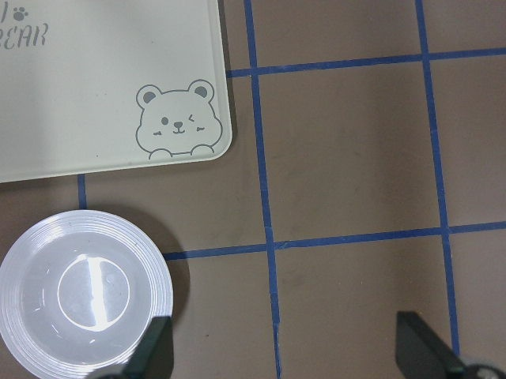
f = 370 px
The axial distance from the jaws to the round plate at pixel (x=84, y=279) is 31.4 centimetres.
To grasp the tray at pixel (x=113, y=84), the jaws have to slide left.
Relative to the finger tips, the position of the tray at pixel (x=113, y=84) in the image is higher.
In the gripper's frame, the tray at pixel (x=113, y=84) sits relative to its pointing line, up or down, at 16.1 centimetres up.
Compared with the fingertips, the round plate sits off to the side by 23.6 centimetres to the left.
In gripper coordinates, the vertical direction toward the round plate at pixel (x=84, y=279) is down.
